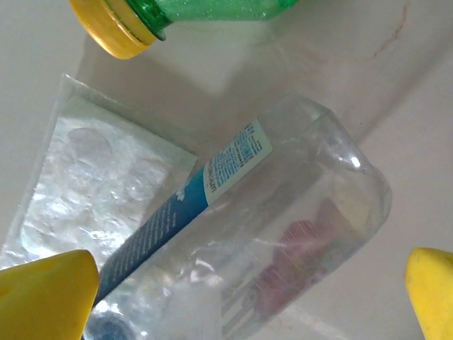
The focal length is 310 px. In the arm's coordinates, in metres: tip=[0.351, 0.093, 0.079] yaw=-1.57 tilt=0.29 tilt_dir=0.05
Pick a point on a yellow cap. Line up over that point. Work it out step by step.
Yellow cap: at (101, 9)
Going straight down, the gripper lands at: (251, 201)
Error right in the picture ~ -0.048 m
Error up in the picture ~ 0.079 m
Picture right, in the arm's axes = (cos(yaw), sin(yaw)) = (cos(-1.57), sin(-1.57)) = (0.001, -1.000)
Picture up, in the arm's axes = (-sin(yaw), cos(yaw)) = (1.000, 0.001)
Move = error right * picture right + error up * picture up = -0.048 * (0.001, -1.000) + 0.079 * (1.000, 0.001) = (0.079, 0.048) m
New position = tip + move = (0.351, 0.093) + (0.079, 0.048) = (0.430, 0.141) m
Length of the move = sqrt(0.079**2 + 0.048**2) = 0.092 m
Lined up before moving (within 0.02 m)? 0.092 >= 0.02, so no
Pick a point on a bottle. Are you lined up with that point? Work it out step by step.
Bottle: at (124, 1)
Going straight down, the gripper lands at: (251, 201)
Error right in the picture ~ -0.040 m
Error up in the picture ~ 0.081 m
Picture right, in the arm's axes = (cos(yaw), sin(yaw)) = (cos(-1.57), sin(-1.57)) = (0.001, -1.000)
Picture up, in the arm's axes = (-sin(yaw), cos(yaw)) = (1.000, 0.001)
Move = error right * picture right + error up * picture up = -0.040 * (0.001, -1.000) + 0.081 * (1.000, 0.001) = (0.081, 0.040) m
New position = tip + move = (0.351, 0.093) + (0.081, 0.040) = (0.432, 0.133) m
Length of the move = sqrt(0.081**2 + 0.040**2) = 0.090 m
Lined up (within 0.02 m)? 0.090 >= 0.02, so no
